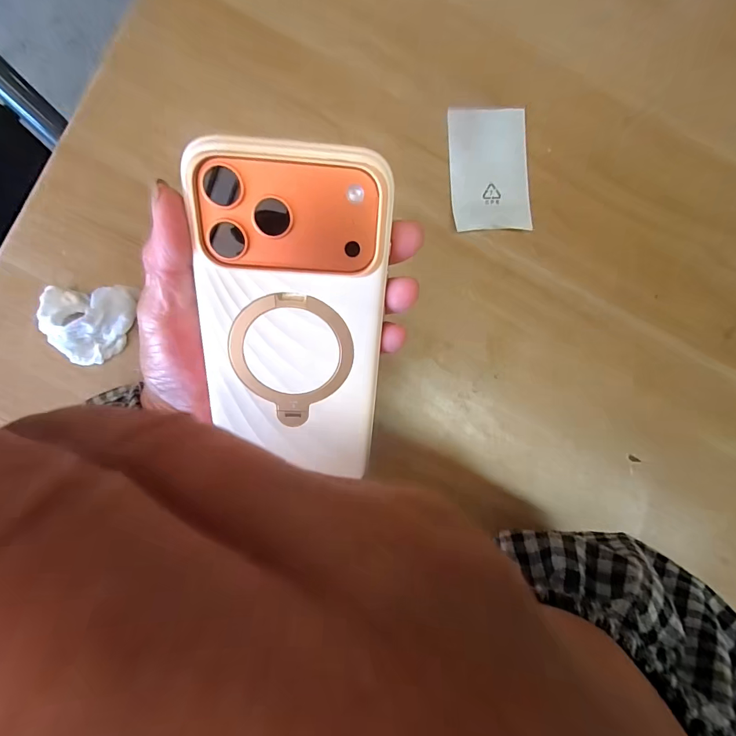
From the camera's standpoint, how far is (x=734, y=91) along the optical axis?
0.28 metres

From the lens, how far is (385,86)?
260mm

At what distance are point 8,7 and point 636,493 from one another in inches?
67.81

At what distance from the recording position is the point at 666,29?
27.3 centimetres

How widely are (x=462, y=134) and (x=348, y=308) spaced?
188 mm

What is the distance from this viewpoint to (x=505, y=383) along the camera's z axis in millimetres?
266

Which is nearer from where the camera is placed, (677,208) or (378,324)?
(378,324)

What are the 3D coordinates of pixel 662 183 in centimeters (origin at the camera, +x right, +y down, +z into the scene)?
(21.7, -13.6, 27.7)

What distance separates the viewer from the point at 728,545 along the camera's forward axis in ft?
0.89

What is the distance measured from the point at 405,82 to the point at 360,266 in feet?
0.63

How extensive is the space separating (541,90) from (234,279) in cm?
26.5

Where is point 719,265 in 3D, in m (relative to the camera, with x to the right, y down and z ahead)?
(0.259, -0.075, 0.277)

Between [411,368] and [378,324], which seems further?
[411,368]

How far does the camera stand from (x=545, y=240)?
267mm

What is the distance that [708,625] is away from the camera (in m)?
0.12

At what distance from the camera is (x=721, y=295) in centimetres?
27.8

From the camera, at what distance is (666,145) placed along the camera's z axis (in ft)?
0.92

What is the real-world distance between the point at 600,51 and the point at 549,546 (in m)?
0.34

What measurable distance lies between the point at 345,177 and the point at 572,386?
8.68 inches

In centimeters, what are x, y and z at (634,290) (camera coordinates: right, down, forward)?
(19.4, -5.6, 27.3)
